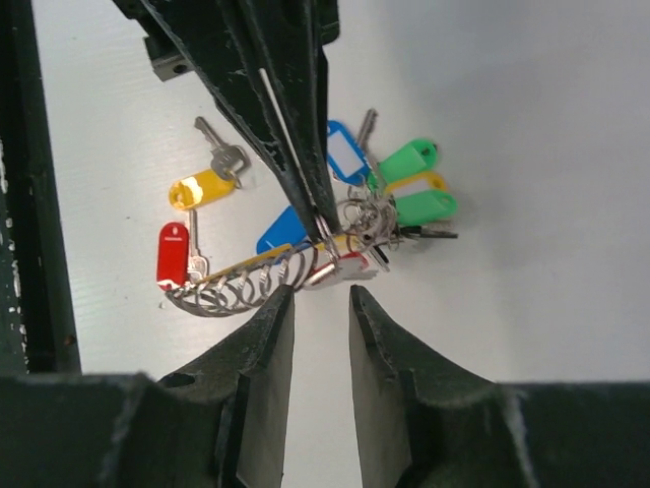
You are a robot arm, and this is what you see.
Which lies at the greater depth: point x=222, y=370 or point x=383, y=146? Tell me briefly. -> The more distant is point x=383, y=146.
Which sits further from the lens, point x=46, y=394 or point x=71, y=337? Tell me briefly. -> I'd go with point x=71, y=337.
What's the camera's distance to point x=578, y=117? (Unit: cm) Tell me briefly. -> Roughly 27.4 centimetres from the viewpoint.
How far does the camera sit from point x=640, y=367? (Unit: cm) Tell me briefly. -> It's roughly 26.2 centimetres from the lens.
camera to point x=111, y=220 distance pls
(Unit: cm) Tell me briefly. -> Approximately 31.8 centimetres.
